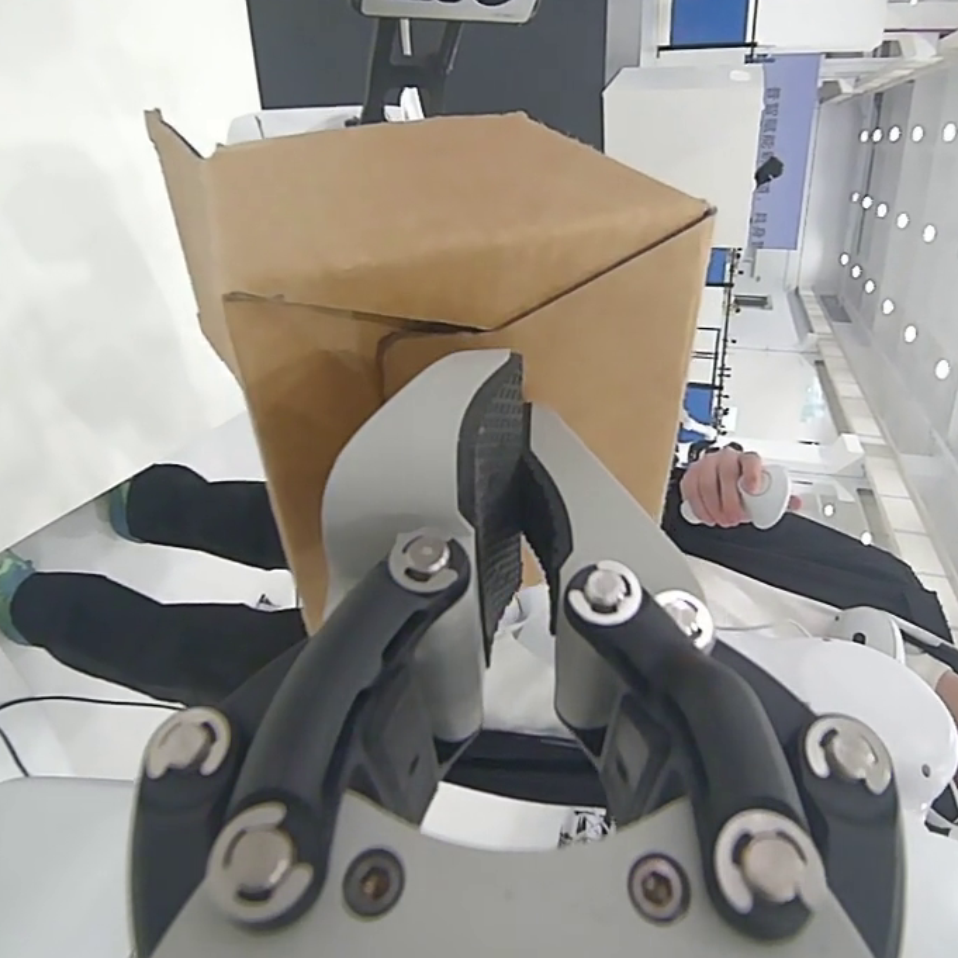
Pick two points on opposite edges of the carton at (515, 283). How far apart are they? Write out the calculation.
Actual span ≈ 9.9 cm
Endpoints: (233, 369), (712, 223)
Span in the image = √((712 - 233)² + (369 - 223)²) = 501 px
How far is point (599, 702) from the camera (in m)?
0.09
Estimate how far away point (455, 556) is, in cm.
8.8
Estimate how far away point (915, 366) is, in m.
7.11
